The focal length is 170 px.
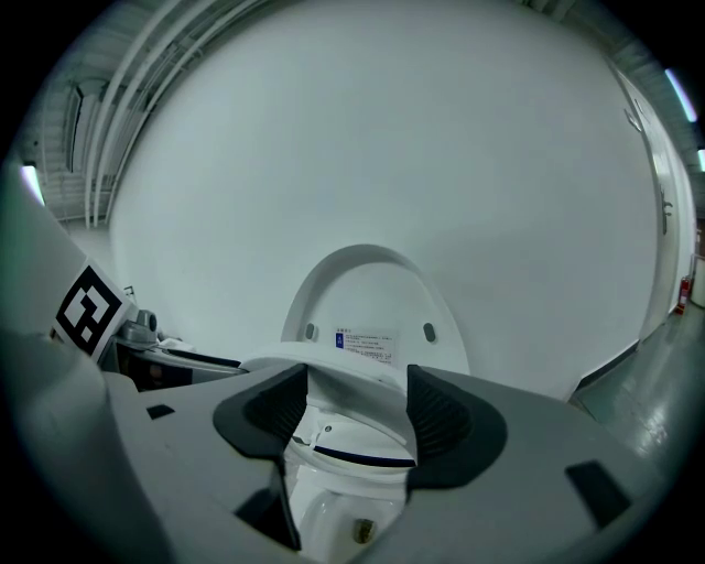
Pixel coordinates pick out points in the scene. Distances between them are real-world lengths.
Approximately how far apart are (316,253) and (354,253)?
0.353 ft

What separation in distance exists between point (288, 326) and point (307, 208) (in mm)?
294

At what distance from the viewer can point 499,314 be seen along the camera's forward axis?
310mm

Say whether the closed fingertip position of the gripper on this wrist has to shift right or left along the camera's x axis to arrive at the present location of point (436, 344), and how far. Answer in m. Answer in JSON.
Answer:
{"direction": "right", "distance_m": 0.176}

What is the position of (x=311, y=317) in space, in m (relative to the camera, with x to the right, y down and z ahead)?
(-0.108, 0.087, 0.393)

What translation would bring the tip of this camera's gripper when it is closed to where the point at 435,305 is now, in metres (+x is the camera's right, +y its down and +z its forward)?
(0.169, -0.005, 0.211)

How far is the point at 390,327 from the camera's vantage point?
13.75 inches

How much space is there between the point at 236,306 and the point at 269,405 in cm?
56.4

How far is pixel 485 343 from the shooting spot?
0.320 m

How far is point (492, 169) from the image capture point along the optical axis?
0.958 ft

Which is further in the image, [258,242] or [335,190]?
[258,242]

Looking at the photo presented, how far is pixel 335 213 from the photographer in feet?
1.257

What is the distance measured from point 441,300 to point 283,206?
0.446m

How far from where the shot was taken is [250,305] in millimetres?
464

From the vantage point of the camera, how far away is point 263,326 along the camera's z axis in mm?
456

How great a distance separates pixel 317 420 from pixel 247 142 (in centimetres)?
90.0

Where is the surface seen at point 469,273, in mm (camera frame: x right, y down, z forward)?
(253, -19, 327)

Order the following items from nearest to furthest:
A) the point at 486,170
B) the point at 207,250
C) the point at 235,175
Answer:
the point at 486,170
the point at 235,175
the point at 207,250

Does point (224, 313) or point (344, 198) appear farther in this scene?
point (224, 313)

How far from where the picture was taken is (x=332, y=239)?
390 mm

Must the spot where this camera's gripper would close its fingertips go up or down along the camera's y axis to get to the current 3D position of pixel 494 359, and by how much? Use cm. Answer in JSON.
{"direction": "down", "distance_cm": 13.5}

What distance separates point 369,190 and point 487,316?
401 mm

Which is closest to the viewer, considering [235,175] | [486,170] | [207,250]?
[486,170]

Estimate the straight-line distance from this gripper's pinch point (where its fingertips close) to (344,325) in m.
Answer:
0.275

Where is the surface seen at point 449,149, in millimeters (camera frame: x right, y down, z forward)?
(227, -320, 305)

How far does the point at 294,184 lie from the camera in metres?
0.393
